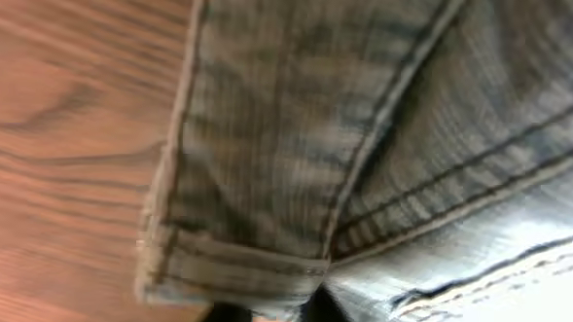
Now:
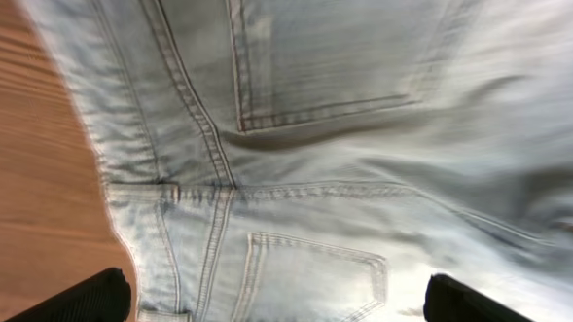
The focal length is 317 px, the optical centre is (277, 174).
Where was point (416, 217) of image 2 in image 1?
out of view
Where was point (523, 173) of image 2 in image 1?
out of view
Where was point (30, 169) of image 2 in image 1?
out of view
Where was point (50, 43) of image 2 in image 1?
out of view
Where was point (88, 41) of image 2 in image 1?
out of view
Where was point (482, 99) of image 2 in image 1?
out of view
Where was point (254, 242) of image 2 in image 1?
out of view
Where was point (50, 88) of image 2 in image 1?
out of view
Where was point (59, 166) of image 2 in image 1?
out of view
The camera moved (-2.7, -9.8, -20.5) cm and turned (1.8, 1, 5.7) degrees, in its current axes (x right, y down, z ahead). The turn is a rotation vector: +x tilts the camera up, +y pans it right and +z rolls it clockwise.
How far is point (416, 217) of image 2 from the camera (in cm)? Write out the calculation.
In image 1: out of view, so can't triangulate
Depth ≈ 23.7 cm
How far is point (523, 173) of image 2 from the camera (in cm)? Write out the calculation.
In image 1: out of view, so can't triangulate
Depth ≈ 21.0 cm
